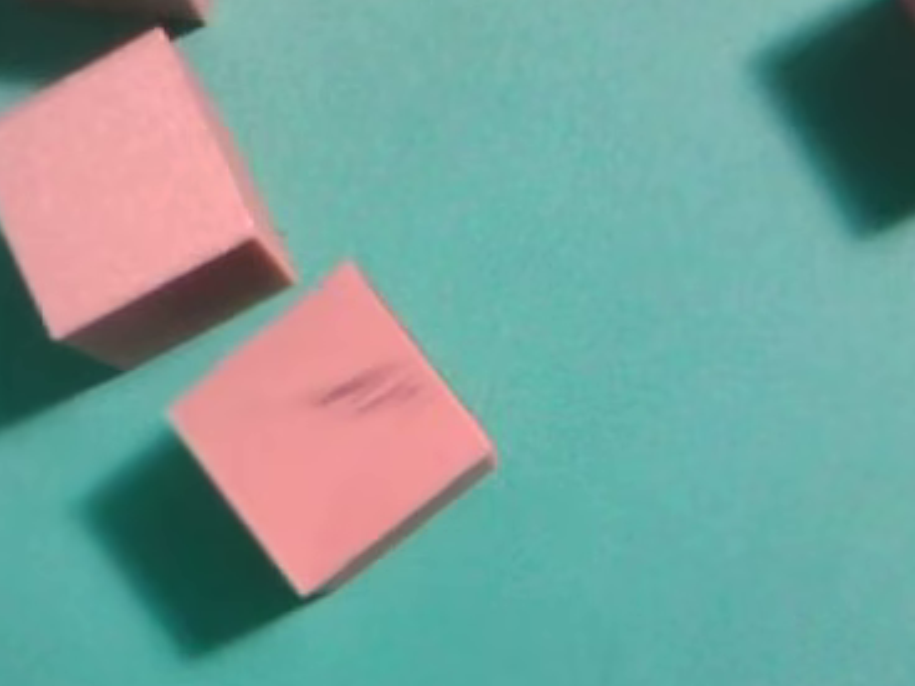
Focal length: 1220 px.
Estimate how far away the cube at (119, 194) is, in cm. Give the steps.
Actual size ~ 3.8 cm
Opposite edges: (63, 81), (190, 334)
Size in pixels = sqrt((190 - 63)**2 + (334 - 81)**2) = 283 px
Depth = focal length * actual size / size in pixels = 1220 * 3.8 / 283 = 16.4 cm
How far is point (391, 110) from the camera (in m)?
0.18
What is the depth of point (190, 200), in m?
0.15
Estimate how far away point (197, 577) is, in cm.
18.3
